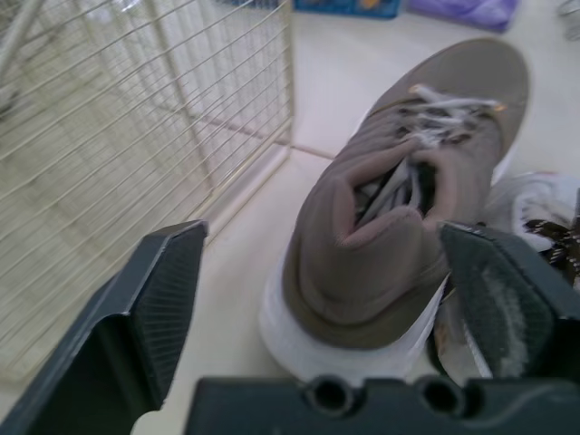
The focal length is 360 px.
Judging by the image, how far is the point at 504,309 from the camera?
7.2cm

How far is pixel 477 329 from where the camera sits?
82mm

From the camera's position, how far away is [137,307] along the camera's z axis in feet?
0.20

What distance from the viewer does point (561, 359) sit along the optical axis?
61mm

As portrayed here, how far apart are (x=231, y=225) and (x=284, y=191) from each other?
46 millimetres

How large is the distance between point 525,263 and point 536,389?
0.03 meters

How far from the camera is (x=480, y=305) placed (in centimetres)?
8.1

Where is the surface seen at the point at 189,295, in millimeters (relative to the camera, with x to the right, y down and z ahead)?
(-25, 20, 89)

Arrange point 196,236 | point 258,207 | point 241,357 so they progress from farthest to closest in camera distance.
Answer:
point 258,207 > point 241,357 > point 196,236

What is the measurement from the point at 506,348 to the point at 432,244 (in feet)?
0.14

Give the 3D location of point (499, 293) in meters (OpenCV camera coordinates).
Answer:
(0.044, 0.016, 0.073)

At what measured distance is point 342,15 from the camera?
0.40 meters

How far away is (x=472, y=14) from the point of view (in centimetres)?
33.5

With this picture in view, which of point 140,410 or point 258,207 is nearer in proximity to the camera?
point 140,410

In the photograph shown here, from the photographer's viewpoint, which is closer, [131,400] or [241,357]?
[131,400]

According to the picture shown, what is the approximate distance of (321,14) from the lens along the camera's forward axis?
15.75 inches

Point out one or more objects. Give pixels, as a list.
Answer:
- taupe white-soled shoe (400, 236)

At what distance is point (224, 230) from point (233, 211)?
1.6cm
